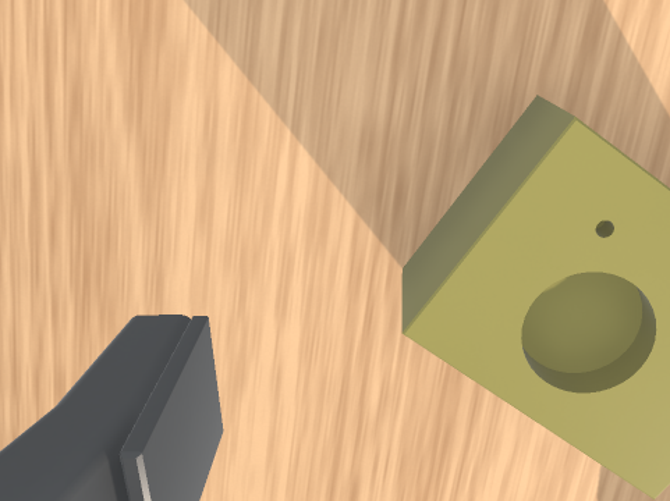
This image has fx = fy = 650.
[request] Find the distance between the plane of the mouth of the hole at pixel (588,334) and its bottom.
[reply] 0.9 cm
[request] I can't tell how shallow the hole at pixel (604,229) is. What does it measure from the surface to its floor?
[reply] 0.7 cm
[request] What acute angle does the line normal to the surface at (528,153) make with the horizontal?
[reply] 0°
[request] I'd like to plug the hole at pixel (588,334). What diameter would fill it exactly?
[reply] 3.1 cm
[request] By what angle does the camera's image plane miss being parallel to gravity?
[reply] 69°
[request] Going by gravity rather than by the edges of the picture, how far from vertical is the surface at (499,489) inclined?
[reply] 90°
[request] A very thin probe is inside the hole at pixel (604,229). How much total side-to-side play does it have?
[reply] 0.4 cm
